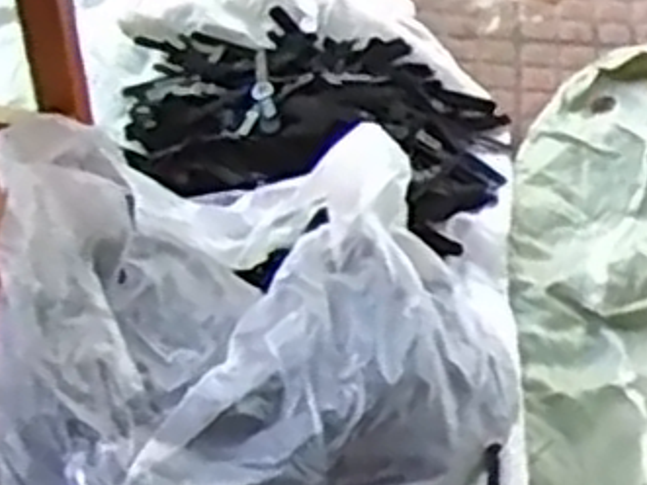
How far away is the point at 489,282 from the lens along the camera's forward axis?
1068 mm

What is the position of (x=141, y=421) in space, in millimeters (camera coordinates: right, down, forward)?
(-128, 126, 852)

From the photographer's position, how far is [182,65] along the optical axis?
1.218 meters

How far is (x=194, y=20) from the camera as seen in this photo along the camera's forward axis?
1245 mm

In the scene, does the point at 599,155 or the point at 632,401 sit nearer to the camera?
the point at 632,401

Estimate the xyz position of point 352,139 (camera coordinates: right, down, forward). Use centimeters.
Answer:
(2.1, -7.5, 88.4)

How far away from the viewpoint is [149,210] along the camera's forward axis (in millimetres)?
974

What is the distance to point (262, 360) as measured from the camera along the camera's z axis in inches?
34.26

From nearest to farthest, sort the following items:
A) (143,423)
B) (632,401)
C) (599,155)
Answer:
(143,423), (632,401), (599,155)

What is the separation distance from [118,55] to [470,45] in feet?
1.235

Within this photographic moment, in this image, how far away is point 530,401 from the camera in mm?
996

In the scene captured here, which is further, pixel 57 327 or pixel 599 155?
pixel 599 155

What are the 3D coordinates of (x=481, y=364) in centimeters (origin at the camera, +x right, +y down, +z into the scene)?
(11.5, 8.9, 90.4)

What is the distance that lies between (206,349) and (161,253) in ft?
0.360

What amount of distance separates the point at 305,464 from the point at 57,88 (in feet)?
1.304

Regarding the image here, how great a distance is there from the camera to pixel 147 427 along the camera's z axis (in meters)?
0.847

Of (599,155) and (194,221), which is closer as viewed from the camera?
(194,221)

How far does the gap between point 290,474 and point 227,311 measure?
0.453ft

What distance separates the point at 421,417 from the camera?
853 millimetres

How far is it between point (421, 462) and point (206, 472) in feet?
0.487

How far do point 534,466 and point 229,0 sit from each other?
618 mm

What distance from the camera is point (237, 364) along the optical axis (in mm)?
862

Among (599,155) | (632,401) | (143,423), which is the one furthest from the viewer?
(599,155)
